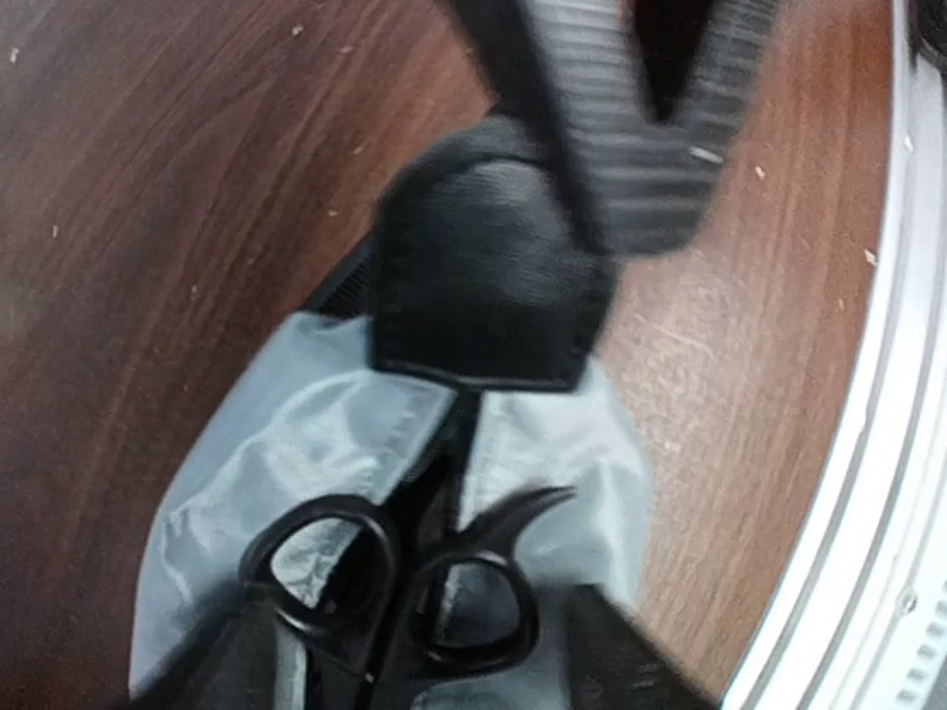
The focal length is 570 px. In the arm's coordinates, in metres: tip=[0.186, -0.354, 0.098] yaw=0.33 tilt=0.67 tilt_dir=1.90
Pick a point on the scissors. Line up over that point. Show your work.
Scissors: at (372, 642)
Spot straight below the gripper: (422, 615)
Offset right in the picture ≈ -0.008 m
Offset up in the picture ≈ -0.002 m
Picture right, in the arm's axes = (cos(yaw), sin(yaw)) = (cos(0.33), sin(0.33)) = (0.946, 0.324)
Picture up, in the arm's axes = (-sin(yaw), cos(yaw)) = (-0.324, 0.946)
Move = offset right · picture right + offset up · picture up = -0.008 · (0.946, 0.324) + (-0.002) · (-0.324, 0.946) = (-0.007, -0.004) m
New position = tip + move = (0.186, -0.354) + (-0.007, -0.004) = (0.179, -0.358) m
Length of the move = √((-0.007)² + (-0.004)²) = 0.008 m
Lined up already (within 0.02 m)? 0.008 < 0.02, so yes
